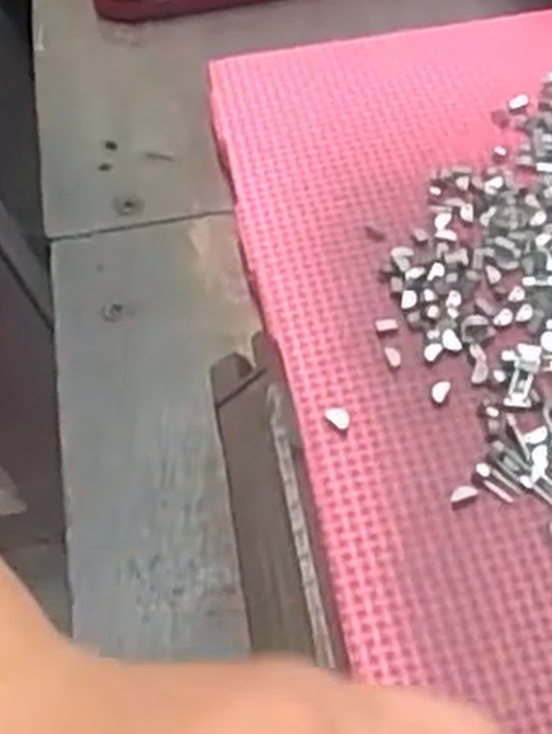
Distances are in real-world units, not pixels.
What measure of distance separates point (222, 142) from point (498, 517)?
6.37 inches

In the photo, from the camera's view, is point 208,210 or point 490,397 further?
point 208,210

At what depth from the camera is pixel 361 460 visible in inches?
11.10

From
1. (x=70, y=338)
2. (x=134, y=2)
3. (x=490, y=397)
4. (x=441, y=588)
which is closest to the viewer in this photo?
(x=441, y=588)

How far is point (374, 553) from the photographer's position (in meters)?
0.268

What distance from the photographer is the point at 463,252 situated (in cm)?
31.9

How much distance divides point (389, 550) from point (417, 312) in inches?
2.80

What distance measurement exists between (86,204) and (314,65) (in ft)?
0.308

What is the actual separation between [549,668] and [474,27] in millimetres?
241

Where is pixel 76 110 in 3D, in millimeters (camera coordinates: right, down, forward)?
(-73, -94, 400)

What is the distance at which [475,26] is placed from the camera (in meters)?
0.396

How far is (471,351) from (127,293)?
10.8 cm

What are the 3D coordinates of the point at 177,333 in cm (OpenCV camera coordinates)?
(-2.9, -1.0, 33.0)

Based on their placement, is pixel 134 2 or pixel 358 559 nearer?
pixel 358 559

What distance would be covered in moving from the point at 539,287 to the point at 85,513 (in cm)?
13.8

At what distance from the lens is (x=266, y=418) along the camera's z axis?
0.287 meters

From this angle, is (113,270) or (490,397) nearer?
(490,397)

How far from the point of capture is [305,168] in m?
0.349

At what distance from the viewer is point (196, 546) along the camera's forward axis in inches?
11.39

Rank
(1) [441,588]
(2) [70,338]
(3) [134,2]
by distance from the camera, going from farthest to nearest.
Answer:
1. (3) [134,2]
2. (2) [70,338]
3. (1) [441,588]

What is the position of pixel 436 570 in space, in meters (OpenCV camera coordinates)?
(0.038, 0.047, 0.263)

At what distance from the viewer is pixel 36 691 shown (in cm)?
19.9

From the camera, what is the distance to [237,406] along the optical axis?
29.9 centimetres
